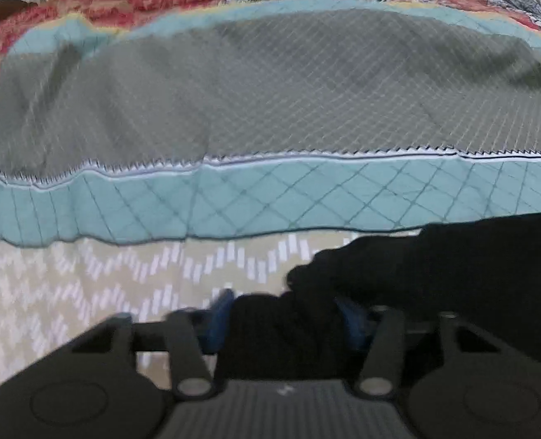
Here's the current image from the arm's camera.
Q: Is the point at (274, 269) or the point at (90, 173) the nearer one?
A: The point at (274, 269).
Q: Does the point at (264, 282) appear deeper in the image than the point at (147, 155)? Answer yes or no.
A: No.
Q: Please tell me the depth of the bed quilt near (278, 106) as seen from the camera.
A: Approx. 12.4 inches.
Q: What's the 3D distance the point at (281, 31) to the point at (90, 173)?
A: Approx. 11.4 inches.
